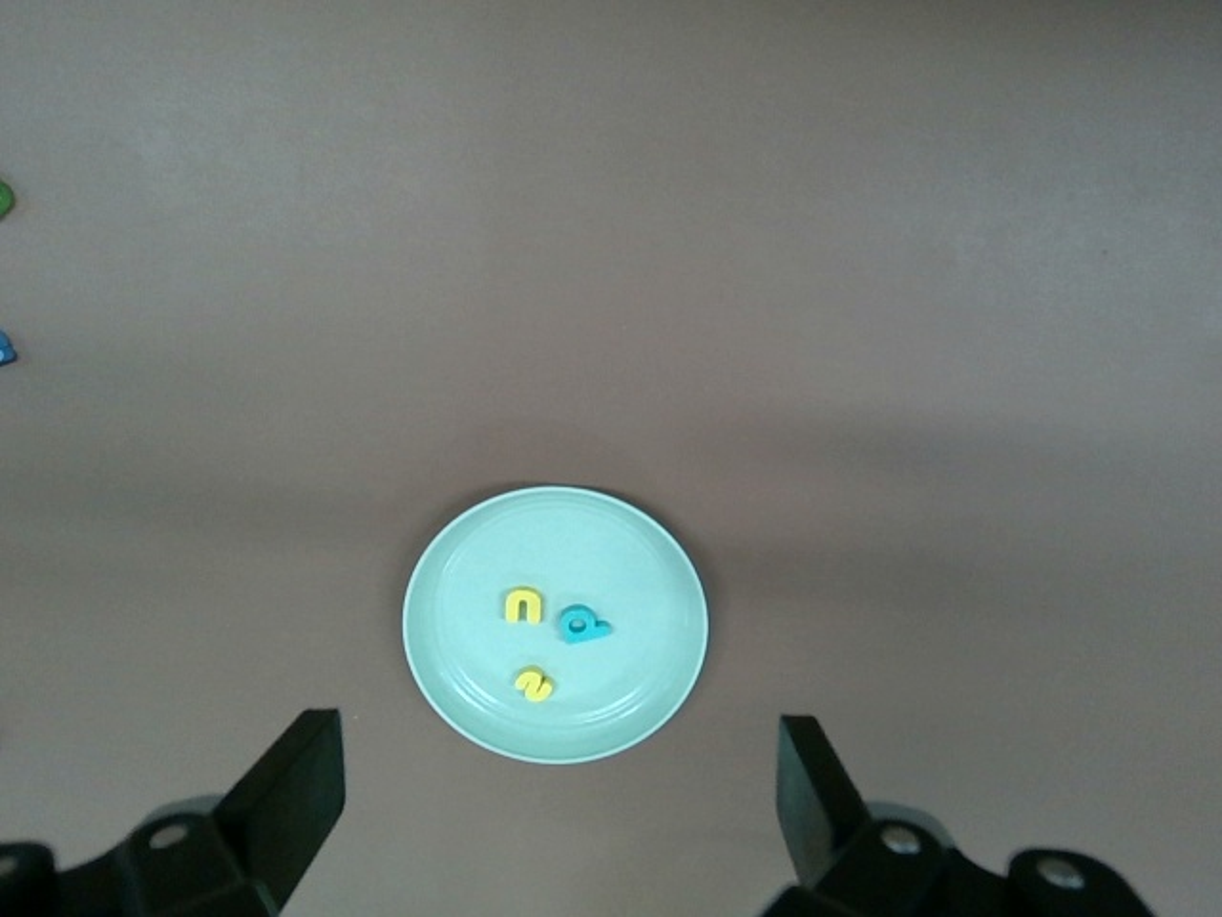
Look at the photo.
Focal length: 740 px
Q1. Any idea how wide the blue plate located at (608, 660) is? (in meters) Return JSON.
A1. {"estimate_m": 0.198}

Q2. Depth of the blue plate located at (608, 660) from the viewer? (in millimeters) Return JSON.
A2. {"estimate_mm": 507}

